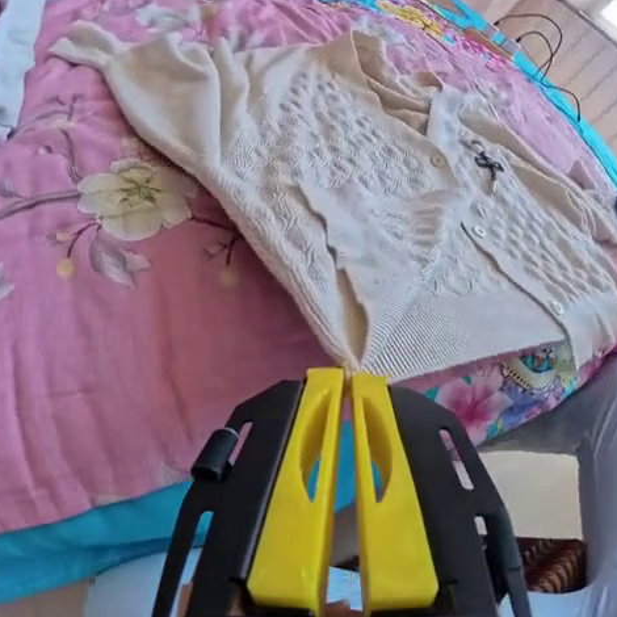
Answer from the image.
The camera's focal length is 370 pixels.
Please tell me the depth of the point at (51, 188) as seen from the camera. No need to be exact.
I'd say 12 inches.
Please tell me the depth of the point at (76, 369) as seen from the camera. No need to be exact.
I'd say 10 inches.
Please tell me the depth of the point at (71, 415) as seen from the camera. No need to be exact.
I'd say 9 inches.
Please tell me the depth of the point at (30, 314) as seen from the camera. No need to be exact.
I'd say 10 inches.
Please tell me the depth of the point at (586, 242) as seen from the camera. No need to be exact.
I'd say 20 inches.
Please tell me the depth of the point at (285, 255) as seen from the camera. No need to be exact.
I'd say 12 inches.
